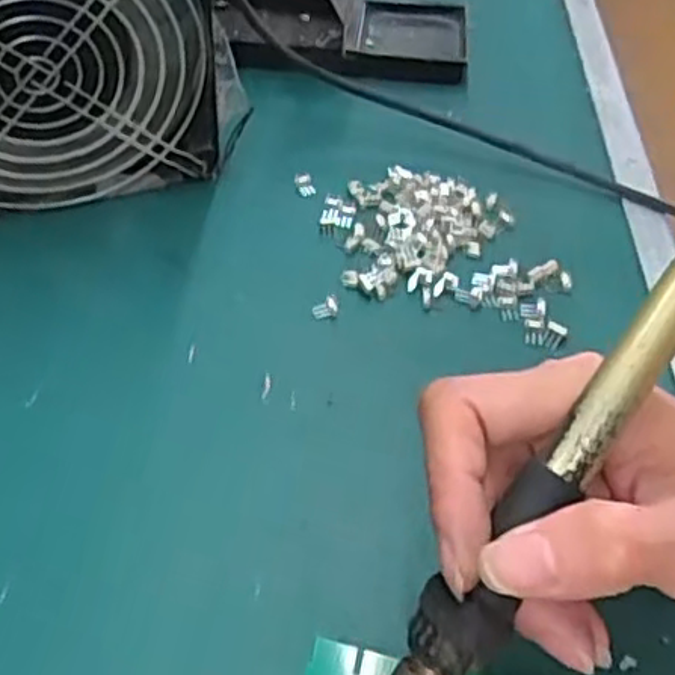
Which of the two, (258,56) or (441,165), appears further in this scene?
(258,56)

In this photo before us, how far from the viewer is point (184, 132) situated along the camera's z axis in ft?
1.296

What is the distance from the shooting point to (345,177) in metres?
0.426

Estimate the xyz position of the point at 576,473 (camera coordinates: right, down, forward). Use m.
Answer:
(0.057, 0.031, 0.217)

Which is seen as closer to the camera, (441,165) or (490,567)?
(490,567)

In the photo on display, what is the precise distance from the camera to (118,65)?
13.94 inches

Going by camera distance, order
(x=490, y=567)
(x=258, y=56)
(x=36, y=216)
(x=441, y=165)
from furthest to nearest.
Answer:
(x=258, y=56) > (x=441, y=165) > (x=36, y=216) > (x=490, y=567)

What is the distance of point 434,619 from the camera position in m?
0.219

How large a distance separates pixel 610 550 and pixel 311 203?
0.820 feet

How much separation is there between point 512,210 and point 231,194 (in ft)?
0.438

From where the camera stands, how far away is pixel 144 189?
410 millimetres

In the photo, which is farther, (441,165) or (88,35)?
(441,165)

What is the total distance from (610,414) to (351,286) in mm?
173

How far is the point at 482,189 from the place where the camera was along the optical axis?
42.6 centimetres

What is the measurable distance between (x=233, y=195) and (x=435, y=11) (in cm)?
20.0

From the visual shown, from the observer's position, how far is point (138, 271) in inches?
14.69

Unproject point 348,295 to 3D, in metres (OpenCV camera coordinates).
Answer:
(0.004, -0.019, 0.372)

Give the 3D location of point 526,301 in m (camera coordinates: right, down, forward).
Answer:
(0.079, -0.017, 0.372)

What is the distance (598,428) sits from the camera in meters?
0.217

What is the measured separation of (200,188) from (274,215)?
0.128 ft

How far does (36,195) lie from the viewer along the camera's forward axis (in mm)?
389

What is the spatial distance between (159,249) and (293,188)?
0.251ft

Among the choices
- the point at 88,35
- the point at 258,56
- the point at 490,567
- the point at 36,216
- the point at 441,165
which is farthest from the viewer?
the point at 258,56
